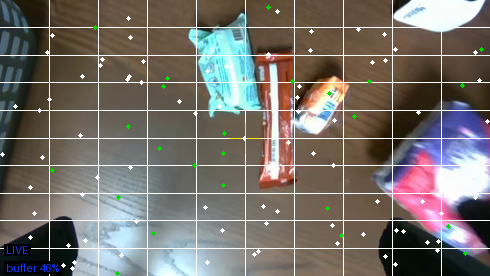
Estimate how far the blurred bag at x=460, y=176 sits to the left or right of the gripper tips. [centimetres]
right: 27.5cm
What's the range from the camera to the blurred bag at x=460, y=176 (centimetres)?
37.1cm
